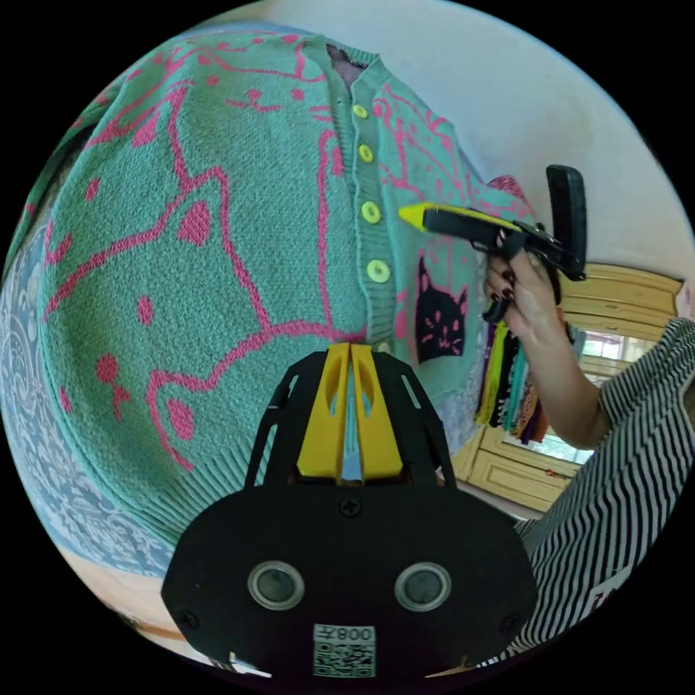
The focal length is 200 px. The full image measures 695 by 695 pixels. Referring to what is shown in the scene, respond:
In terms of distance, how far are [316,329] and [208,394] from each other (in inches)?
4.88

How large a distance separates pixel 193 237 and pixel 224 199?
1.69 inches

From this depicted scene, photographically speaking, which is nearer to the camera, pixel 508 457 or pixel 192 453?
pixel 192 453

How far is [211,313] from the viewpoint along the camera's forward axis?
0.143 metres

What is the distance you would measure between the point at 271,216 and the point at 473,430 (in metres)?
0.892

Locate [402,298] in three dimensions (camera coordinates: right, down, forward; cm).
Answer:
(7.9, -8.1, 28.6)

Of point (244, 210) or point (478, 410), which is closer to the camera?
point (244, 210)

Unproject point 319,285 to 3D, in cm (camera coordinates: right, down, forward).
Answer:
(-3.1, -7.1, 20.4)

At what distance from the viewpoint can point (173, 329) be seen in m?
0.126

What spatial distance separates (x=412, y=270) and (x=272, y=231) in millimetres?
219

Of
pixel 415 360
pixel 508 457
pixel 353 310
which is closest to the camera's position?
pixel 353 310

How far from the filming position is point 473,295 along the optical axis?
480mm

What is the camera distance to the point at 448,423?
1.648 ft

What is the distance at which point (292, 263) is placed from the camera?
0.181 meters

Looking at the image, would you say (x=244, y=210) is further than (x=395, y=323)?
No

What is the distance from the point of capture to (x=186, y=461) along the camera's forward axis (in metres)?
0.139

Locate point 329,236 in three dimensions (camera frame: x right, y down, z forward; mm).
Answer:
(-22, -126, 196)

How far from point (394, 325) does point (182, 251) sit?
0.851ft

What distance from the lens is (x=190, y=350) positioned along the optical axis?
137 mm

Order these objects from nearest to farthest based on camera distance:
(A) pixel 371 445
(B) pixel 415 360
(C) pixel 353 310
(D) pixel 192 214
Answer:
(A) pixel 371 445 < (D) pixel 192 214 < (C) pixel 353 310 < (B) pixel 415 360

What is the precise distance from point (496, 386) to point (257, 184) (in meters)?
0.858

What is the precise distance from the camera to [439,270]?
35.8 centimetres

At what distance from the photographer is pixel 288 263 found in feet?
0.587
